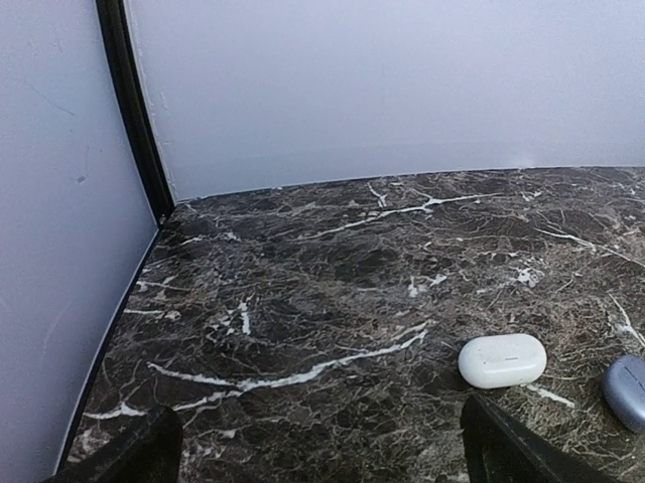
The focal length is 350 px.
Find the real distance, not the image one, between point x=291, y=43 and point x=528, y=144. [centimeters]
42
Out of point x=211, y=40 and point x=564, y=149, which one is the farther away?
point x=564, y=149
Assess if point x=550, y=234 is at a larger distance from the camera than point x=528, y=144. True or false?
false
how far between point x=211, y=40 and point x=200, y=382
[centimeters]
42
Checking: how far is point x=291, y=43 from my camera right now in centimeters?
41
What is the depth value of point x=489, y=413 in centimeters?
8
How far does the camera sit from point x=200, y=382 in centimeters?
24
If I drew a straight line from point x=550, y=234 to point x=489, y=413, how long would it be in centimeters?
35
